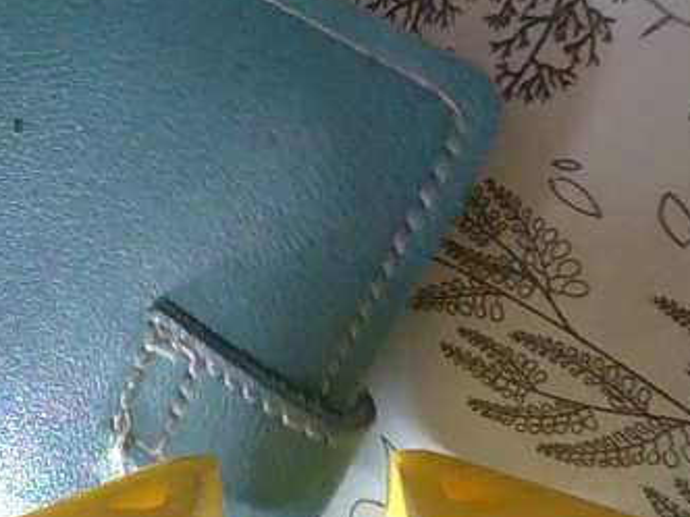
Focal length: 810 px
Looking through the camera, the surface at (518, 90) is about 87 millimetres away.
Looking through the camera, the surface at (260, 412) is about 94 millimetres away.
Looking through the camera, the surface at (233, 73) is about 85 millimetres away.
